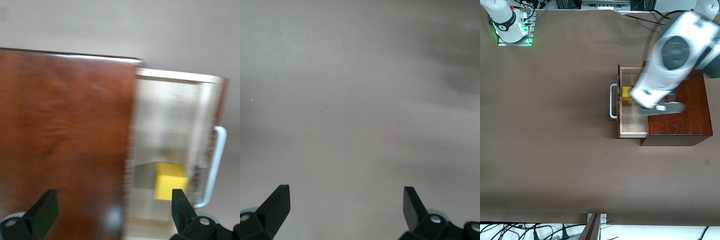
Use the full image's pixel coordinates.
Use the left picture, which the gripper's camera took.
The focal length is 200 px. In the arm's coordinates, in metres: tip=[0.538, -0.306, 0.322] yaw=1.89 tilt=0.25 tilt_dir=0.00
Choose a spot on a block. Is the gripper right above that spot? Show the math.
Block: pixel (171, 183)
Where the gripper would land: (126, 140)
Gap right in the picture ≈ 0.074 m
Gap up in the picture ≈ -0.100 m
Picture right, in the arm's axes = (cos(yaw), sin(yaw)) = (cos(1.89), sin(1.89)) = (-0.314, 0.949)
Picture up, in the arm's axes = (-sin(yaw), cos(yaw)) = (-0.949, -0.314)
Move = gap right × picture right + gap up × picture up = 0.074 × (-0.314, 0.949) + (-0.100) × (-0.949, -0.314) = (0.072, 0.102) m
Target = tip + move = (0.538, -0.306) + (0.072, 0.102) = (0.610, -0.204) m
Distance to move = √(0.072² + 0.102²) = 0.125 m
Lined up (within 0.02 m)? 0.125 ≥ 0.02, so no
